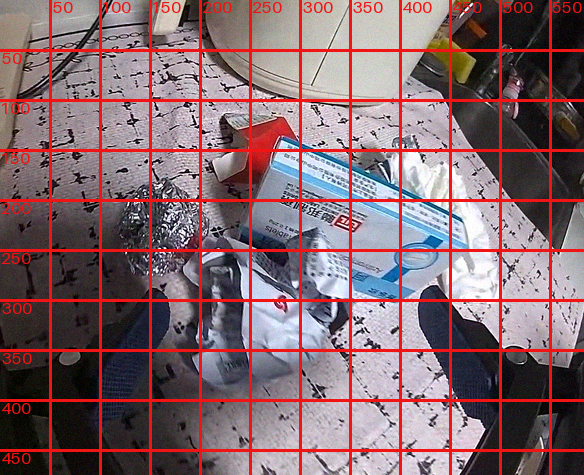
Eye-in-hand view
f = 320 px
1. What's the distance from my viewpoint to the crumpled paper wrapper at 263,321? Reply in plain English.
The photo places the crumpled paper wrapper at 263,321 at a depth of 0.107 m.
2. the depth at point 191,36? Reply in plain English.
The distance from the camera to point 191,36 is 0.272 m.
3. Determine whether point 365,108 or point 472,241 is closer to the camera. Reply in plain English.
Of point 365,108 and point 472,241, nearest the camera position is point 472,241.
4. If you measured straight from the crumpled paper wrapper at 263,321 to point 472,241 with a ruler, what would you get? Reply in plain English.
Measured in 3D, the distance from the crumpled paper wrapper at 263,321 to point 472,241 is 0.220 m.
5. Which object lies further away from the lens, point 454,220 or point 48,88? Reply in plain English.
Given point 454,220 and point 48,88, the farther one from the lens is point 48,88.
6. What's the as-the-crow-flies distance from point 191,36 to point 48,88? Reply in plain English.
The actual distance between point 191,36 and point 48,88 is close to 0.159 m.
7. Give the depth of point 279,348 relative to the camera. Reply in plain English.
The scene depth at point 279,348 is 0.109 m.
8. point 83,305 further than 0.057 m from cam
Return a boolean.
true
